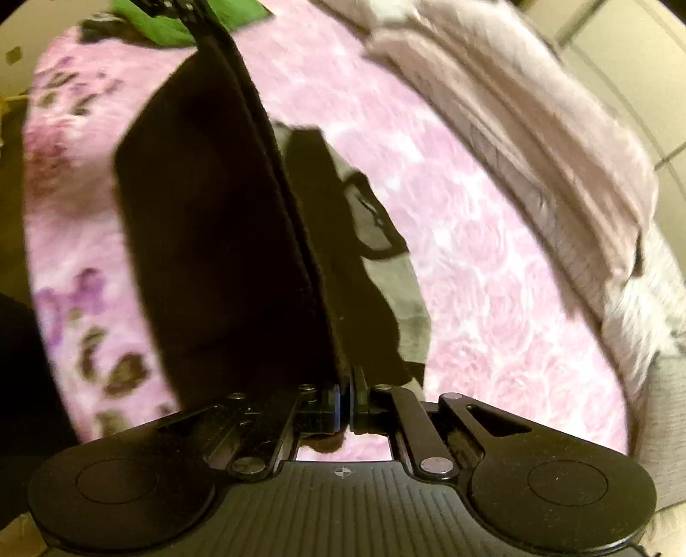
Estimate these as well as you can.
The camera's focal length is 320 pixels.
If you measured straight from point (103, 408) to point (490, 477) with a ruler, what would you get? 0.288 m
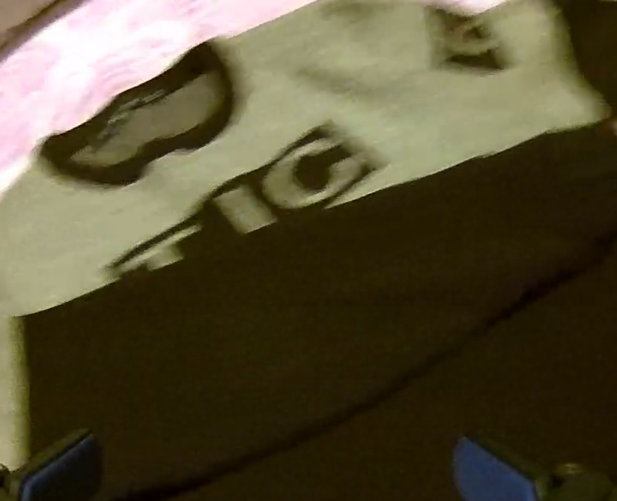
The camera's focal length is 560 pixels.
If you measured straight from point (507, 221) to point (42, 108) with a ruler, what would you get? 0.343 m
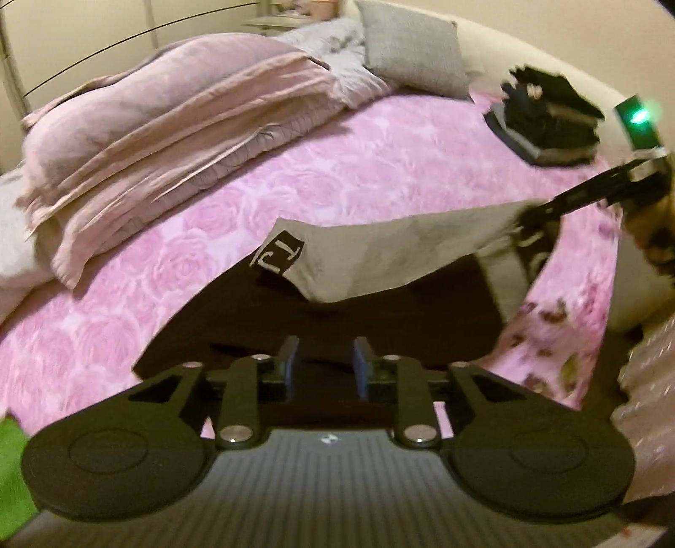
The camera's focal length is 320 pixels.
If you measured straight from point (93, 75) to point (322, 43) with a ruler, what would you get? 1.310 m
